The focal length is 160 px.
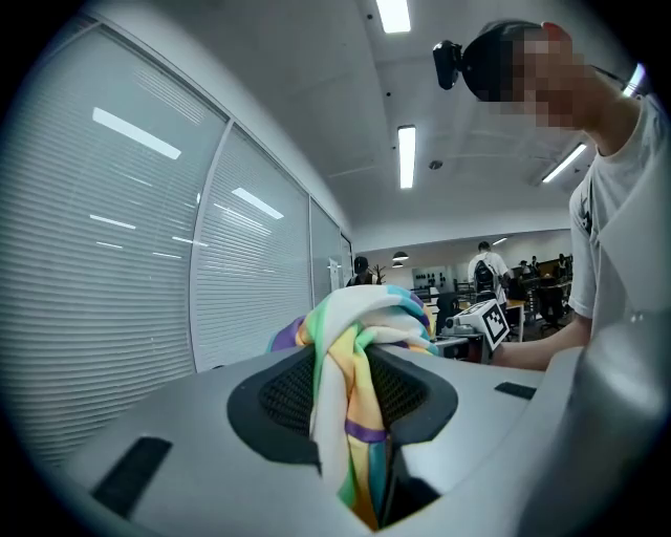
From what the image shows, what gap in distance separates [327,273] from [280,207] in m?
1.021

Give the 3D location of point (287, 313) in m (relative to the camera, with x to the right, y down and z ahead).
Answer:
(-0.372, 0.340, 1.142)

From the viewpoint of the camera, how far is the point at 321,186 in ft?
6.835

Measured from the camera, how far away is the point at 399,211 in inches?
135.57

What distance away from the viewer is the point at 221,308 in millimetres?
650

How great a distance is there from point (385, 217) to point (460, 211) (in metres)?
1.826

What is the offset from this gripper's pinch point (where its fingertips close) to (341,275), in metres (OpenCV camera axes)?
(0.059, 0.063, 2.417)

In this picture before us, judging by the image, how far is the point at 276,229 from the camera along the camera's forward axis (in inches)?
44.33

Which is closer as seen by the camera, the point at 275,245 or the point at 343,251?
the point at 275,245

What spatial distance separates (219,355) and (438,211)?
425.4 centimetres

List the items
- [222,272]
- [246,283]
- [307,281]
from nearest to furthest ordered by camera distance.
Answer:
[222,272], [246,283], [307,281]

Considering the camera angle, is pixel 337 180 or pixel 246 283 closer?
pixel 246 283

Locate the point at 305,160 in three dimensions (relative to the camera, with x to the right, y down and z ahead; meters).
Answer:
(-0.379, -1.293, 1.677)

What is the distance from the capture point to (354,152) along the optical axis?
240.8 cm

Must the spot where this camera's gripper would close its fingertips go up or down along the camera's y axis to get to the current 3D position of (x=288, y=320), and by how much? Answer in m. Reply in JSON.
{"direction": "down", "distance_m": 0.344}

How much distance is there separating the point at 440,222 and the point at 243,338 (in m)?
4.017

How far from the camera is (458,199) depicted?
9.914 ft

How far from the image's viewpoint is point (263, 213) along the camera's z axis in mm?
1007

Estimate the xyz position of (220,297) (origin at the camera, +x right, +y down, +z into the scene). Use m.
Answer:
(-0.560, 0.141, 0.656)

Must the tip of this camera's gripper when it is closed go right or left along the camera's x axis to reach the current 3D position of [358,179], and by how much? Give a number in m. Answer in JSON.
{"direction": "right", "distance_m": 0.430}

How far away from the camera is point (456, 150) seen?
210.9 cm

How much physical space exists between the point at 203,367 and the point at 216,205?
772 mm

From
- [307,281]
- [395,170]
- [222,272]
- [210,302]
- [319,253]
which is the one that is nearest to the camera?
[210,302]

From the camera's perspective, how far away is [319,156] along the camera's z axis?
6.999 feet

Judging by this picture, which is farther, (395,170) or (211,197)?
(395,170)

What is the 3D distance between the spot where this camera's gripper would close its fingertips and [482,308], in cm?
23.1

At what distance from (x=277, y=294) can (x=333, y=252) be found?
1379mm
